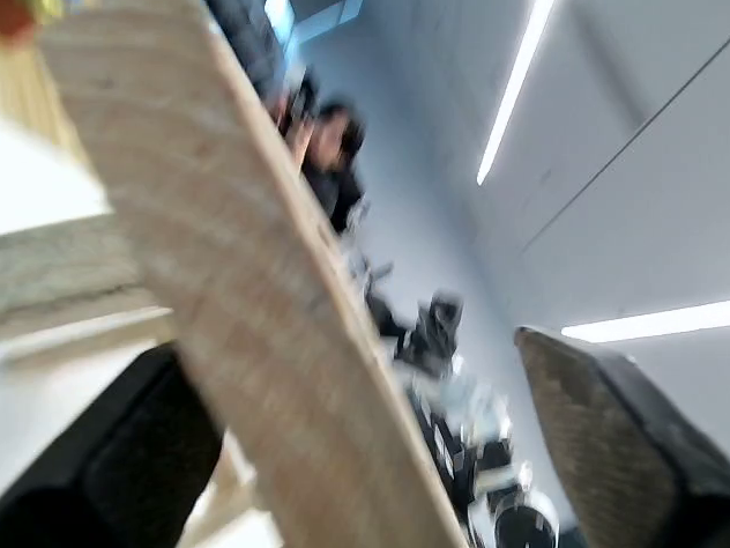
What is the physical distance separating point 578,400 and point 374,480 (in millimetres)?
42

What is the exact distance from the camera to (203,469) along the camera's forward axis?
0.237ft

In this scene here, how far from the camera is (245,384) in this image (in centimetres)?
5.8

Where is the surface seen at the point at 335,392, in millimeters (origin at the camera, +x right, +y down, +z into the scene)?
(-5, 20, 56)

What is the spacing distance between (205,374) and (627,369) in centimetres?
7.5

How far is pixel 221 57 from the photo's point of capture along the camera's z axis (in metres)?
0.064

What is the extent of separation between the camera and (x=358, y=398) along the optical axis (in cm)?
5.6

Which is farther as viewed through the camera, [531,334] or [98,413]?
[531,334]

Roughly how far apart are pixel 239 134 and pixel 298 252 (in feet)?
0.073

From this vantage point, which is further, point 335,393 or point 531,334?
point 531,334

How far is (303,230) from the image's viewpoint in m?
0.059

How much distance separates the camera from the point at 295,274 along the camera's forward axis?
59mm

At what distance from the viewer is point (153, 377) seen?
63 millimetres

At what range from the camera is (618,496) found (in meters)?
0.052

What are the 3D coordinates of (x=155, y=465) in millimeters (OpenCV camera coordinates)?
(-37, 33, 60)

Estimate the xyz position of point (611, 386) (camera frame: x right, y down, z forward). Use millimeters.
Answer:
(42, 19, 58)

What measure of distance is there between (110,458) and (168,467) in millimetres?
15

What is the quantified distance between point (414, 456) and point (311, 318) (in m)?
0.031

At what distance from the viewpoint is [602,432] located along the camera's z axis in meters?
0.057
